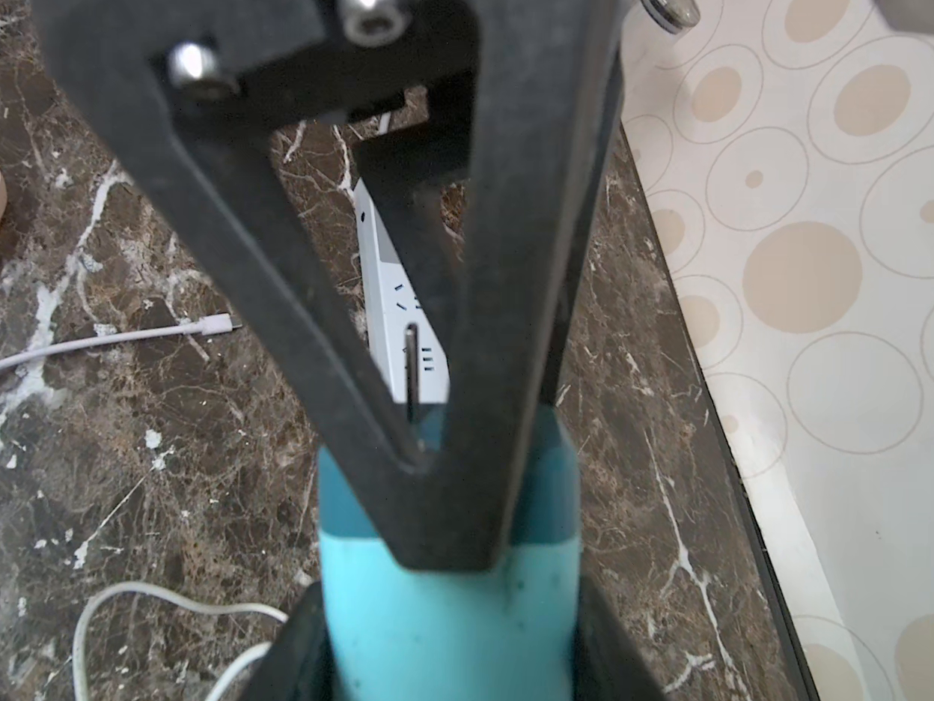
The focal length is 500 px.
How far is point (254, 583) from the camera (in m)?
0.27
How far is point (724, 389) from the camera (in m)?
0.55
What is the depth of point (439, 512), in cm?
6.7
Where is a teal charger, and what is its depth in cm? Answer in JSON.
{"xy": [449, 645], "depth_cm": 7.6}
